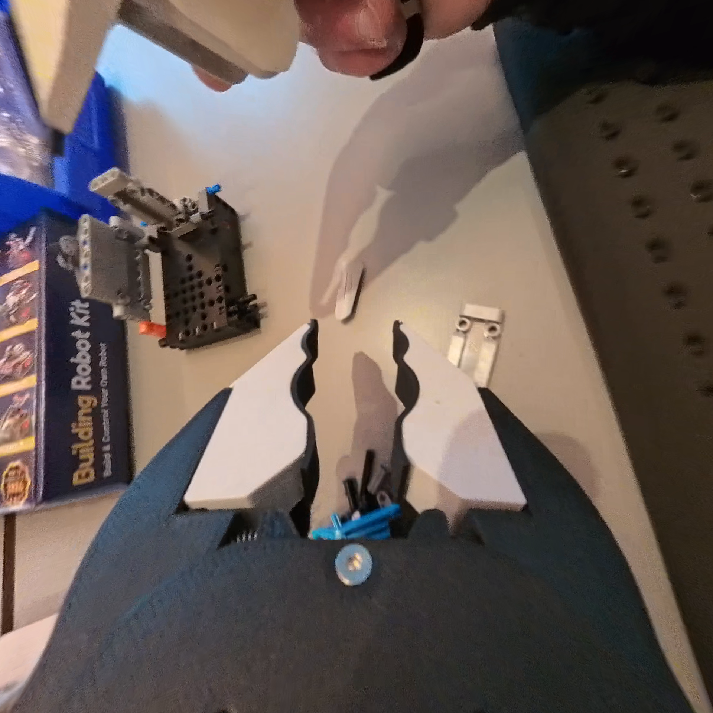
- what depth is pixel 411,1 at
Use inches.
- About 4.9 inches
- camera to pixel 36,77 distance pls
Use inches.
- About 3.1 inches
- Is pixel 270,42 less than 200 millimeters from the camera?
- Yep
